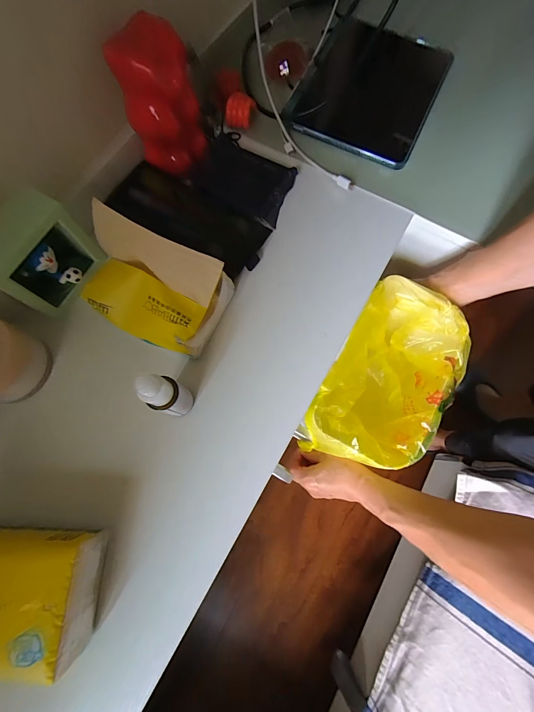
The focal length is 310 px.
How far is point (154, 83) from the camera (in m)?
0.337
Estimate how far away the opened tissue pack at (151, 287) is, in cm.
31.1
